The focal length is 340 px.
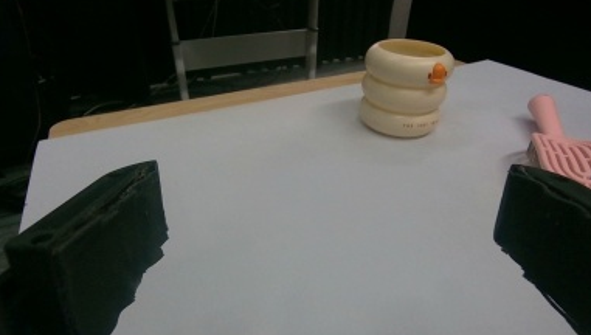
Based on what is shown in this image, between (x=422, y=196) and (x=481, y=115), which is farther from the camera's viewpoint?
(x=481, y=115)

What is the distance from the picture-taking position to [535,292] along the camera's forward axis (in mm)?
237

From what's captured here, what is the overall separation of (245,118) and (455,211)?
0.278m

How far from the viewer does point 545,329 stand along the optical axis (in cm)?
21.4

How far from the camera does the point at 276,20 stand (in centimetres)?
204.2

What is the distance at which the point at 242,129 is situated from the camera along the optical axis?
0.426 m

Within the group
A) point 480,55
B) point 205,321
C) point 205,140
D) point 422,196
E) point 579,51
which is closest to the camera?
point 205,321

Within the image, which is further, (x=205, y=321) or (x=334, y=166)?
(x=334, y=166)

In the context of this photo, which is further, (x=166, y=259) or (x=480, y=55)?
(x=480, y=55)

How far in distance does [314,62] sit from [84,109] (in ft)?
4.198

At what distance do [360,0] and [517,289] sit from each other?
250.2 centimetres

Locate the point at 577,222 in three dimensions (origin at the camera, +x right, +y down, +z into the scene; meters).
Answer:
(0.058, 0.011, 0.068)

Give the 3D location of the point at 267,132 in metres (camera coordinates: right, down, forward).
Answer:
(-0.035, -0.044, 0.420)

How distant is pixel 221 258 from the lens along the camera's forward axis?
0.841 ft

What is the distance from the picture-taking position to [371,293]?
0.768ft

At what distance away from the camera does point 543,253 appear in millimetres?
76

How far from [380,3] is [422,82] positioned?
7.907 ft

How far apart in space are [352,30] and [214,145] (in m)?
2.369

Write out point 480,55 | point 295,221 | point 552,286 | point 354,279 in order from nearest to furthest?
point 552,286 → point 354,279 → point 295,221 → point 480,55

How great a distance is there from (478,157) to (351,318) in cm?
26.4

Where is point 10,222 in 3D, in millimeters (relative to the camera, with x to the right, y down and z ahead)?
(-954, 184, 1126)

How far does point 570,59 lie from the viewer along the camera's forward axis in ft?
3.601

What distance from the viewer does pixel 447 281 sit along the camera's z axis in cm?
24.4
